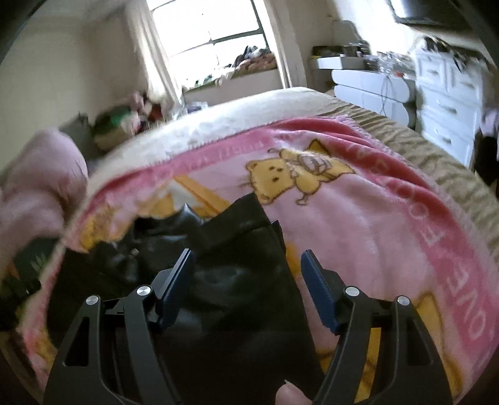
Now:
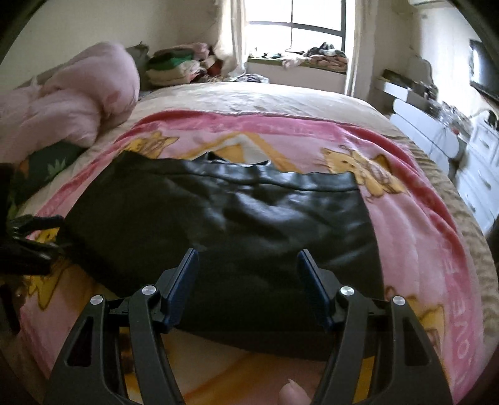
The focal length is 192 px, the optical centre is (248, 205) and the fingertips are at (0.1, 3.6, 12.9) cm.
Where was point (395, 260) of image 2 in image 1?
[344, 265]
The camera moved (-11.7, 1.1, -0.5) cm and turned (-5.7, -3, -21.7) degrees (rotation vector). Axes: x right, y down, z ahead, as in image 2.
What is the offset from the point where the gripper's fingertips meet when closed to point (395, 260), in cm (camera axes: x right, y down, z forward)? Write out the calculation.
Match in image 1: (344, 265)
Lens distortion: too large to triangulate
Depth by eye ~ 20.0 cm
Right of the camera ~ 20.6 cm
Down from the camera ~ 7.7 cm
From the fingertips = (right, down, depth) - fingertips = (20.6, 7.7, 20.0) - (0.1, 3.6, 12.9) = (20.5, 4.1, 7.1) cm
Would closing now pinch that exact spot? no
